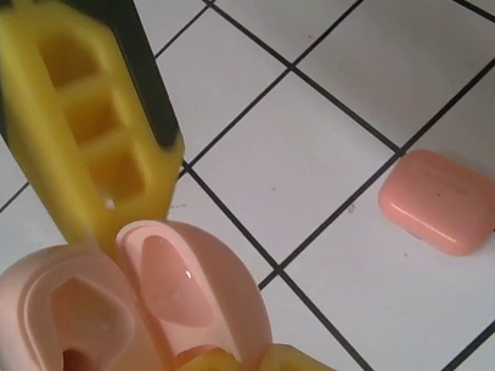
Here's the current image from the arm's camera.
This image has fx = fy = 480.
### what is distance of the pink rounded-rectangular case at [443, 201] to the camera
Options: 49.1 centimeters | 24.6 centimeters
24.6 centimeters

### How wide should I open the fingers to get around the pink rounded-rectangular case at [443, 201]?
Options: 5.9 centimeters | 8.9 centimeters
5.9 centimeters

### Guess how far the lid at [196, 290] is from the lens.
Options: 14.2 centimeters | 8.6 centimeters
8.6 centimeters

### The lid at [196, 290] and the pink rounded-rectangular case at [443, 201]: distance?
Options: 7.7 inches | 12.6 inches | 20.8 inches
7.7 inches

